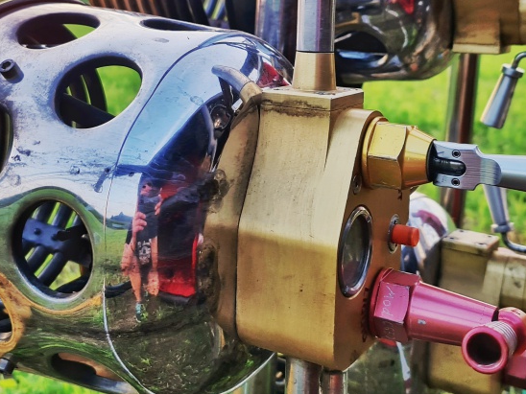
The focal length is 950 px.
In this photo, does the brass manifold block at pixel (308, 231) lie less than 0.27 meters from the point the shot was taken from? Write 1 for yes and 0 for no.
0
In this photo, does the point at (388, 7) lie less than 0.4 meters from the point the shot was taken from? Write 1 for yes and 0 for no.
0
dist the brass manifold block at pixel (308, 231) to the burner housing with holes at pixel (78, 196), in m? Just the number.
0.139
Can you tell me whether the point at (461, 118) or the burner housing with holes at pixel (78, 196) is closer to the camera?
burner housing with holes at pixel (78, 196)
